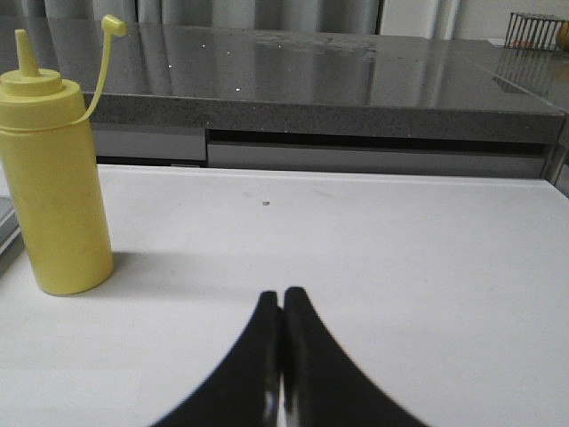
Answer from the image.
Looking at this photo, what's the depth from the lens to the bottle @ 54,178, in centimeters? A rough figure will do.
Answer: Estimated at 31 centimeters.
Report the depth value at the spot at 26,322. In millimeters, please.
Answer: It's about 335 millimeters away.
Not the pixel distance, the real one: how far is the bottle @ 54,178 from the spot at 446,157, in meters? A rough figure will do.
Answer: Close to 0.48 meters.
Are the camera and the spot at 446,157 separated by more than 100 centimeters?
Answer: nope
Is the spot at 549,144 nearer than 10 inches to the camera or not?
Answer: nope
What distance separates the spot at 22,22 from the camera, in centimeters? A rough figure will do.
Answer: The depth is 99 centimeters.
